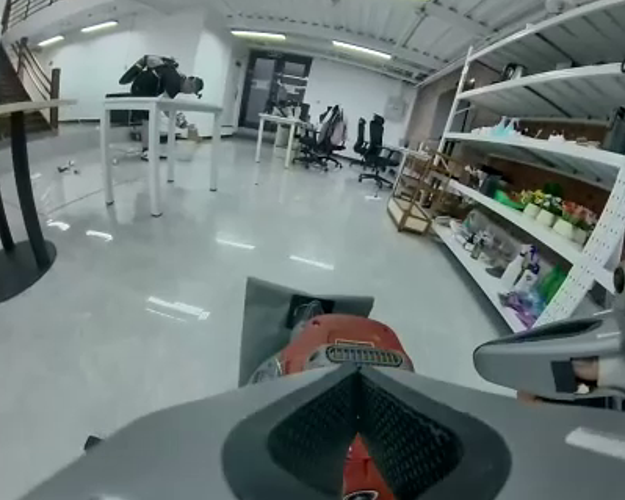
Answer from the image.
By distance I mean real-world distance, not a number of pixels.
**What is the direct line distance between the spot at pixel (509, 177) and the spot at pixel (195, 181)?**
10.1 feet

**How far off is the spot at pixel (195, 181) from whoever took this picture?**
7.7 feet

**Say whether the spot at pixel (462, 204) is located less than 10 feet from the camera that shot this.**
yes

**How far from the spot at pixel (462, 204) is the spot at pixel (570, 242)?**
4.5 feet

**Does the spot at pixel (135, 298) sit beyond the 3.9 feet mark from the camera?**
no

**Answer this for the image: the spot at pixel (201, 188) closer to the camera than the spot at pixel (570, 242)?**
no

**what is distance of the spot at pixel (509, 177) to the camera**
5.4 feet

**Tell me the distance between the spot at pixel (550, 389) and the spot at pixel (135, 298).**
3.9 feet

